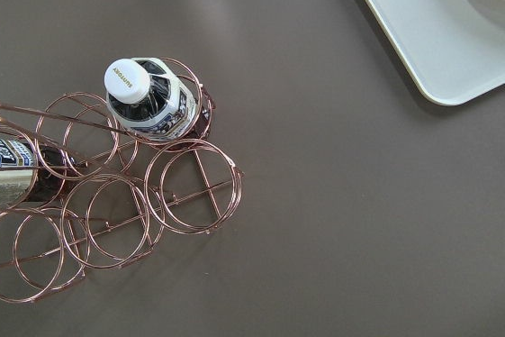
[request] What's the actual width across the cap at column 128, row 80? Use centimeters. Digits only.
[reply] 3.3
